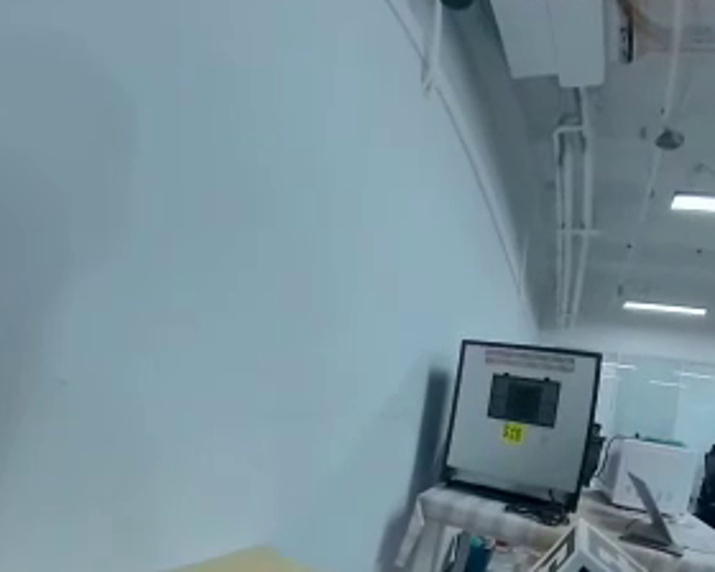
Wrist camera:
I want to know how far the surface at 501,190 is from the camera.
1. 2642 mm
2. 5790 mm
1. 2642 mm
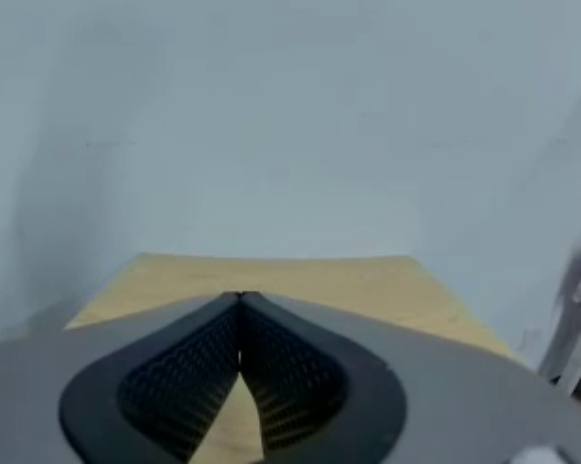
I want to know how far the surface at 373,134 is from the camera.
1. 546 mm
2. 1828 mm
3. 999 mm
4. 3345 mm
1. 546 mm
